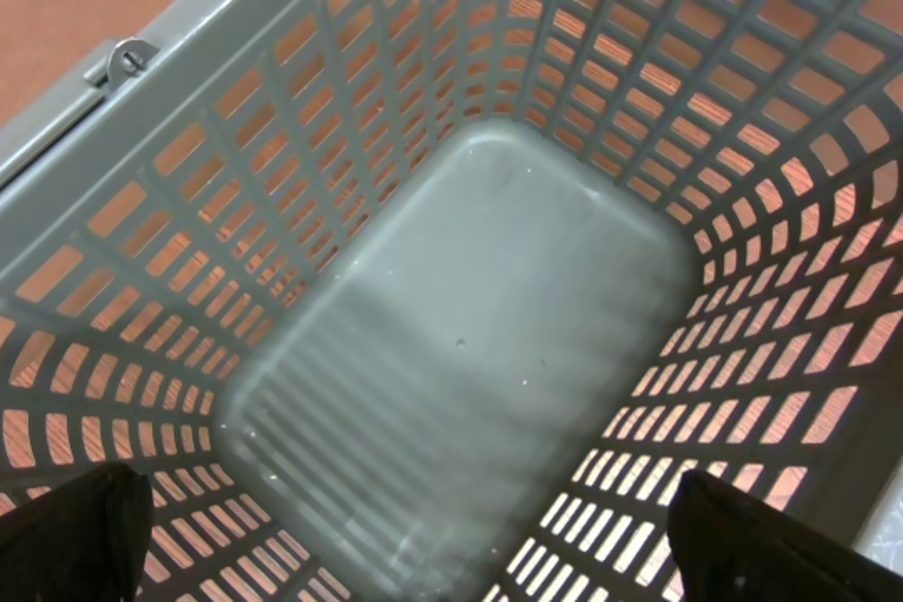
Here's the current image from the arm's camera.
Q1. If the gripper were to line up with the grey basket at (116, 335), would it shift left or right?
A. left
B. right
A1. A

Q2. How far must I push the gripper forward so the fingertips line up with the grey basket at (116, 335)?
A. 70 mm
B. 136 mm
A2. B

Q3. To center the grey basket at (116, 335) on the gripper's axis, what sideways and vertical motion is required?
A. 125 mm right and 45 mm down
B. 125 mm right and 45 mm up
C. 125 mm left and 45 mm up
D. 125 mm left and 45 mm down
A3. D

